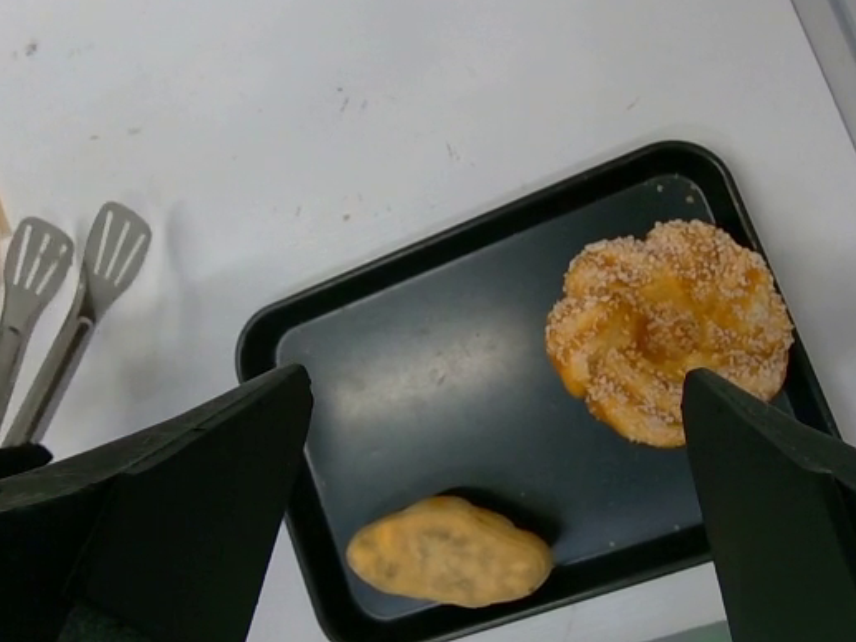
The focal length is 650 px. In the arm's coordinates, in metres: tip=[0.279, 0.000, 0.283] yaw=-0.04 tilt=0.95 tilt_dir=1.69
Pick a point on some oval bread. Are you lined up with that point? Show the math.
Oval bread: at (442, 550)
Going straight down, the gripper lands at: (587, 358)
Gap right in the picture ≈ -0.091 m
Gap up in the picture ≈ -0.116 m
Picture right, in the arm's axes = (cos(yaw), sin(yaw)) = (cos(-0.04), sin(-0.04)) = (0.999, -0.040)
Picture up, in the arm's axes = (-sin(yaw), cos(yaw)) = (0.040, 0.999)
Move = gap right · picture right + gap up · picture up = -0.091 · (0.999, -0.040) + (-0.116) · (0.040, 0.999) = (-0.096, -0.112) m
New position = tip + move = (0.279, 0.000) + (-0.096, -0.112) = (0.183, -0.112) m
Distance to move = √((-0.096)² + (-0.112)²) = 0.148 m
Lined up (within 0.02 m)? 0.148 ≥ 0.02, so no
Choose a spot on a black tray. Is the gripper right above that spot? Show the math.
Black tray: at (442, 397)
Going straight down, the gripper lands at: (587, 358)
Gap right in the picture ≈ -0.104 m
Gap up in the picture ≈ -0.028 m
Picture right, in the arm's axes = (cos(yaw), sin(yaw)) = (cos(-0.04), sin(-0.04)) = (0.999, -0.040)
Picture up, in the arm's axes = (-sin(yaw), cos(yaw)) = (0.040, 0.999)
Move = gap right · picture right + gap up · picture up = -0.104 · (0.999, -0.040) + (-0.028) · (0.040, 0.999) = (-0.105, -0.024) m
New position = tip + move = (0.279, 0.000) + (-0.105, -0.024) = (0.174, -0.024) m
Distance to move = √((-0.105)² + (-0.024)²) = 0.108 m
Lined up (within 0.02 m)? 0.108 ≥ 0.02, so no
